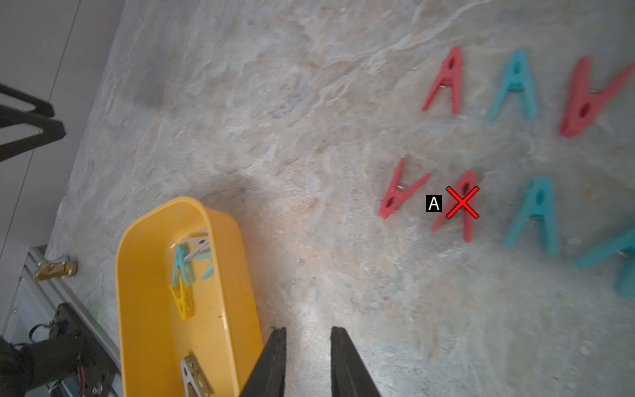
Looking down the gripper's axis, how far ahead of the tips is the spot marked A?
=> 0.107 m
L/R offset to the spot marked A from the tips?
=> right by 0.127 m
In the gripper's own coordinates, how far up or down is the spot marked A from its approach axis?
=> up by 0.009 m
